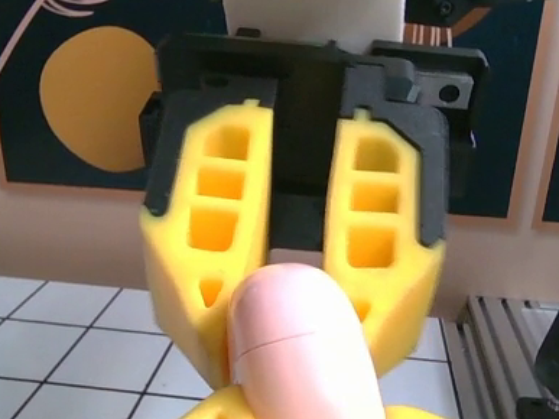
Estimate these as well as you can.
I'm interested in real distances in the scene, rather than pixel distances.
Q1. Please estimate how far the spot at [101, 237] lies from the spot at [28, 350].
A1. ~21.6 cm

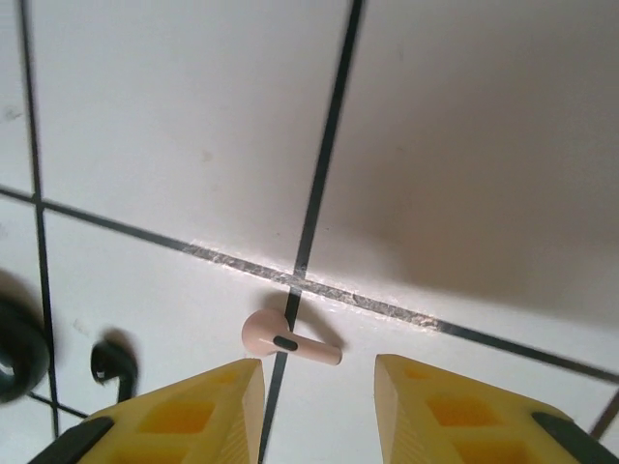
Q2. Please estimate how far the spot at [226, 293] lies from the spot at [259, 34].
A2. ~8.0 cm

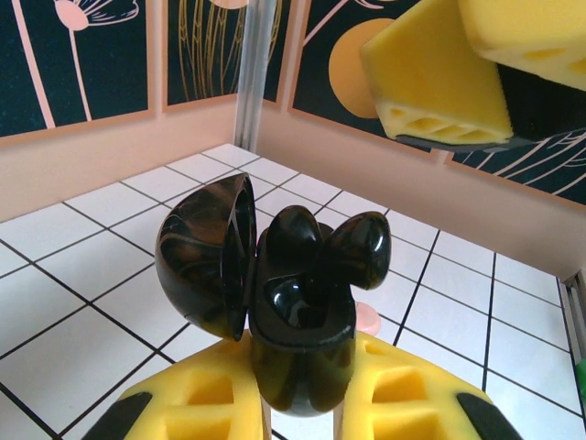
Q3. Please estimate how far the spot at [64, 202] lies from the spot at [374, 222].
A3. ~57.6 cm

